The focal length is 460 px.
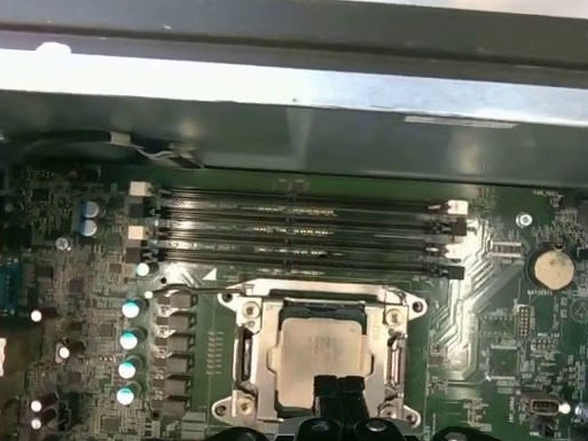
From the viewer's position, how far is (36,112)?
0.148m

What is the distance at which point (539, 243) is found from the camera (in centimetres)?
22.4

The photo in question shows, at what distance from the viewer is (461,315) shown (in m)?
0.224

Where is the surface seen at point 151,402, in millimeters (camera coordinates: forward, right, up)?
(223, -69, -89)

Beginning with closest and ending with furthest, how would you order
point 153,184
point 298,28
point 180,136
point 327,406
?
point 298,28, point 327,406, point 180,136, point 153,184

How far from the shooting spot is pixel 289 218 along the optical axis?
224mm

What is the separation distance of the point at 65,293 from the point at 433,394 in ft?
0.617

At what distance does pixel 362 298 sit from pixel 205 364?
0.274 ft

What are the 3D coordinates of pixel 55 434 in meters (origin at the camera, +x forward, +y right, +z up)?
(0.222, -0.116, -0.104)

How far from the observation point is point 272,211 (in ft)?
0.735

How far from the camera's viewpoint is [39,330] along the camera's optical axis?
0.725 feet

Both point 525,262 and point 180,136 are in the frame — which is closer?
point 180,136

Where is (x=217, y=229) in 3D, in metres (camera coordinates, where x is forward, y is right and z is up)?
(0.224, -0.037, -0.004)

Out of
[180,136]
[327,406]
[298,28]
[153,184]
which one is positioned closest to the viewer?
[298,28]

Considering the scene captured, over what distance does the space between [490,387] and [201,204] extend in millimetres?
170

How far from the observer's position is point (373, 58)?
0.254 feet

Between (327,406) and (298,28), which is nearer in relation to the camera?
(298,28)

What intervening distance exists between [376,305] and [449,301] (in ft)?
0.126

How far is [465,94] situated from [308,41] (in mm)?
28

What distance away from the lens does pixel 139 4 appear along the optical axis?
0.076 m

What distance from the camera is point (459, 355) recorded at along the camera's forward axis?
22.4 centimetres

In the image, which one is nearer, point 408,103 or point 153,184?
point 408,103

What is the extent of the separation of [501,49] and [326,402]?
0.348ft
